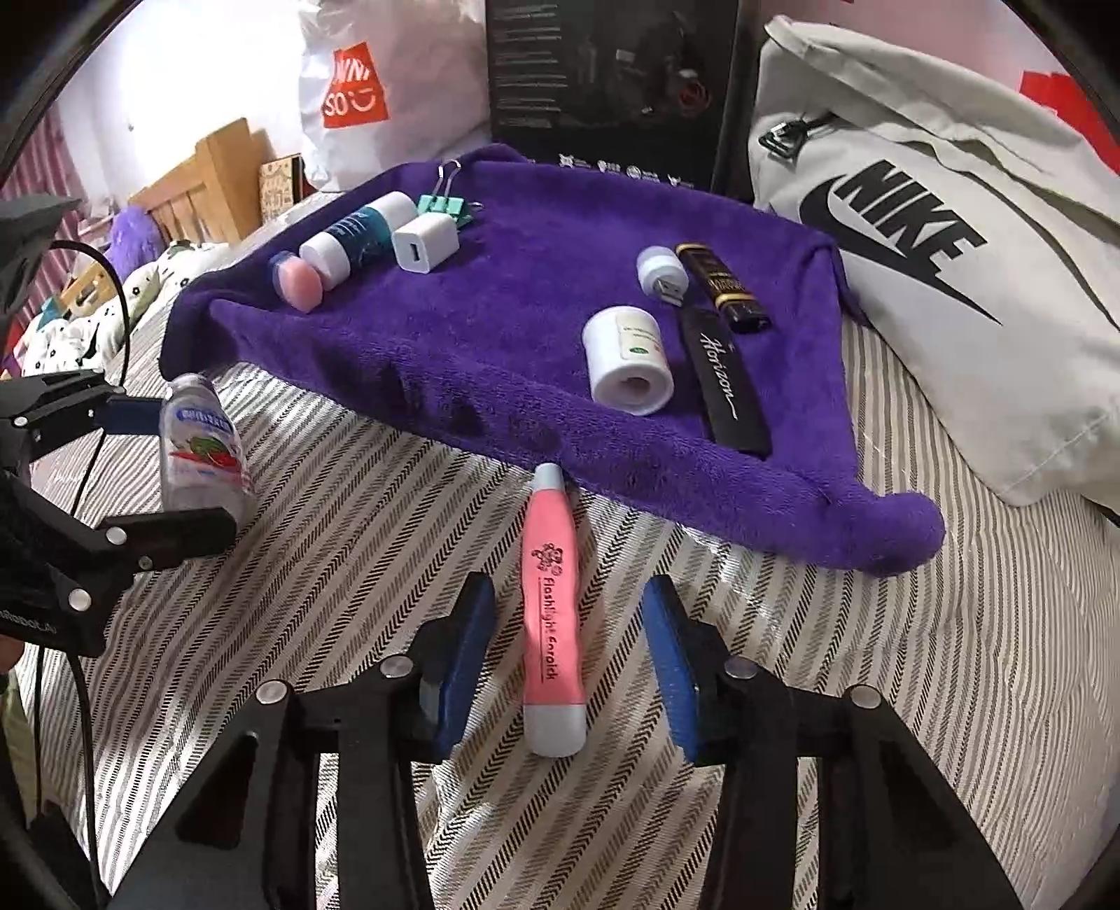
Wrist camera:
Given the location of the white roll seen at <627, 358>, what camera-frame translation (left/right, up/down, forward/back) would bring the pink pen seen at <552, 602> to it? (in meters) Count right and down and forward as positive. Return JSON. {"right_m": 0.024, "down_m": -0.073, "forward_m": 0.023}
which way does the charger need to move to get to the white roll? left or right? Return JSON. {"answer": "right"}
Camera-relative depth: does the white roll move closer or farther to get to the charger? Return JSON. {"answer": "farther"}
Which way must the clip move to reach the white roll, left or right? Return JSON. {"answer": "right"}
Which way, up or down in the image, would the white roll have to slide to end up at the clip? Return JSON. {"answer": "up"}
